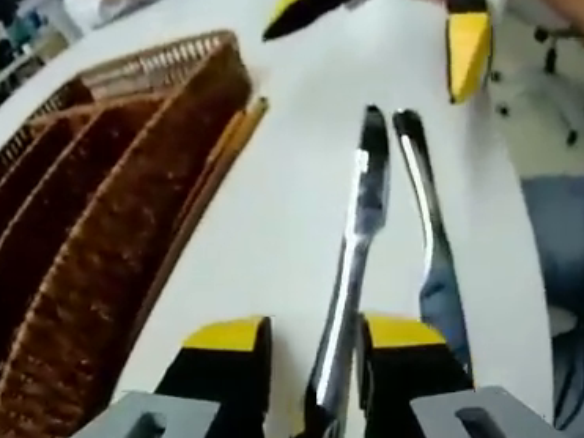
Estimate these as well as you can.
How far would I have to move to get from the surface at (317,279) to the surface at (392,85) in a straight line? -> Somewhere around 16.2 cm.
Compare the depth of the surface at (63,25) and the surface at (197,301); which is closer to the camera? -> Should be the surface at (197,301).
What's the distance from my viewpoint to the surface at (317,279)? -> Its depth is about 14.7 cm.
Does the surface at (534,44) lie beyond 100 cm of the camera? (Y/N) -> Y
